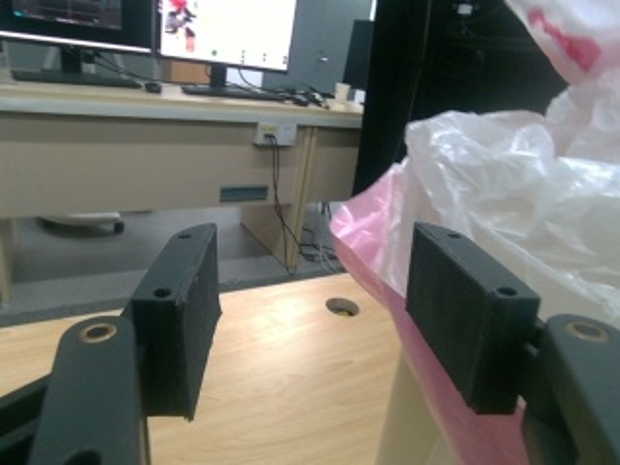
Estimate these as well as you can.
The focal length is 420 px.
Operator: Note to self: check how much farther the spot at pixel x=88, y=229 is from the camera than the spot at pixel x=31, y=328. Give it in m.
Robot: ~1.46 m
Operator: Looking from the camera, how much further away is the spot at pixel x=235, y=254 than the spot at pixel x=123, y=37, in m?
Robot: ~0.42 m
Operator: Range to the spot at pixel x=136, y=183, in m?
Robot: ~1.42 m
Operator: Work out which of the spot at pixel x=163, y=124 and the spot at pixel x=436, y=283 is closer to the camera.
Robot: The spot at pixel x=436, y=283
